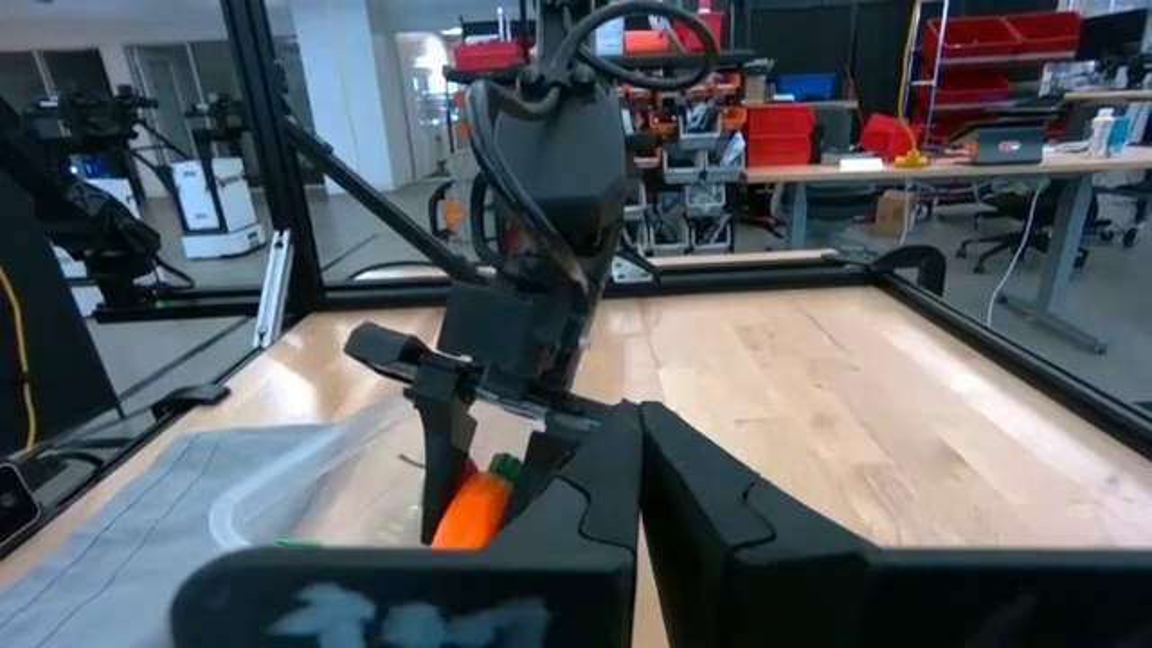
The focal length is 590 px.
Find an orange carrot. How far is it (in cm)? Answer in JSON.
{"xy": [470, 524], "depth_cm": 28.7}
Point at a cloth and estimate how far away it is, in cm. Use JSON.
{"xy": [94, 594], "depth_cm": 29.5}
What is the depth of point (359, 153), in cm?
467.9
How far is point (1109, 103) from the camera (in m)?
2.66
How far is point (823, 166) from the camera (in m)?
2.08
